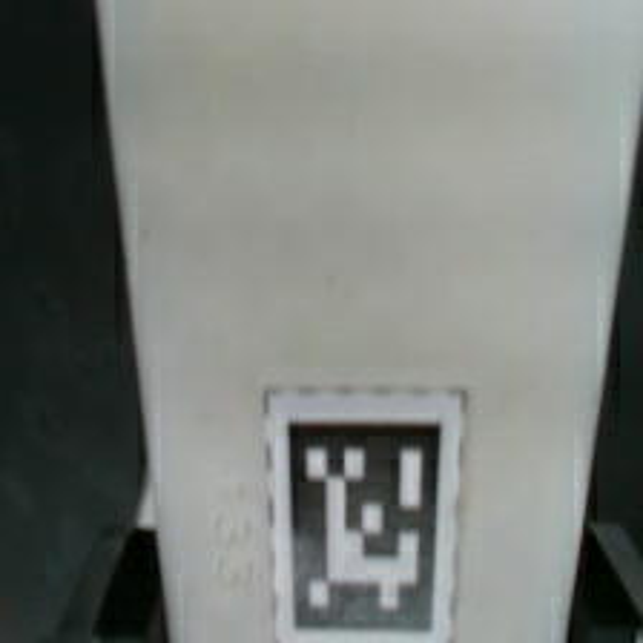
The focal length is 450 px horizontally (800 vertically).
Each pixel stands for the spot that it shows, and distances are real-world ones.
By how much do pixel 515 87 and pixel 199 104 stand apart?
0.03 metres

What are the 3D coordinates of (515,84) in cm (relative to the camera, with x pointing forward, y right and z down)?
(4.9, 2.0, -1.4)

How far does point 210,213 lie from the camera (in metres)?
0.05

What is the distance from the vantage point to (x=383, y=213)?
51 millimetres

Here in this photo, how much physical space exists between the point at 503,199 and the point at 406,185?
0.01 meters

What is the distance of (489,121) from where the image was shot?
0.05 m

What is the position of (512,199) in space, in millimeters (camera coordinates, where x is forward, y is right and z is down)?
(51, 21, -7)

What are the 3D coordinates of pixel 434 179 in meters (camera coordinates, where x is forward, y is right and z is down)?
(0.051, 0.012, -0.009)

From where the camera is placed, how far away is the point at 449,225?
5.2 cm

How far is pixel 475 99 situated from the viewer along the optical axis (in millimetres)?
49

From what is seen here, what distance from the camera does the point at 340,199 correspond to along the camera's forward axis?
2.01 inches

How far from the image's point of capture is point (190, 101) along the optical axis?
1.92 inches

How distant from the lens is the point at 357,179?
0.05m

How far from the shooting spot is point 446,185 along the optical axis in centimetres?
5.1

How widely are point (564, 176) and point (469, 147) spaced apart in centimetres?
1.1
